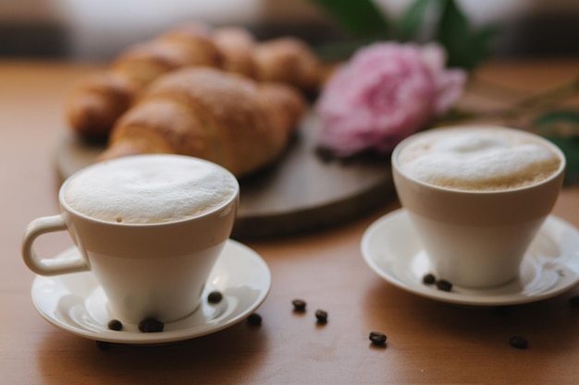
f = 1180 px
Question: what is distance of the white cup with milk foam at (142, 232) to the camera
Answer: 588 mm.

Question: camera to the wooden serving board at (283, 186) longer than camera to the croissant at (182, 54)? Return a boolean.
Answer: False

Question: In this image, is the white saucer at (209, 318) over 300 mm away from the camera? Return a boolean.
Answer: True

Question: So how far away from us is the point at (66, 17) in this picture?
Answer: 1151 mm.

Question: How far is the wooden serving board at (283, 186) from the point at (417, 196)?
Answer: 183 mm.

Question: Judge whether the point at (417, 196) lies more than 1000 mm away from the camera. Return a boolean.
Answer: False

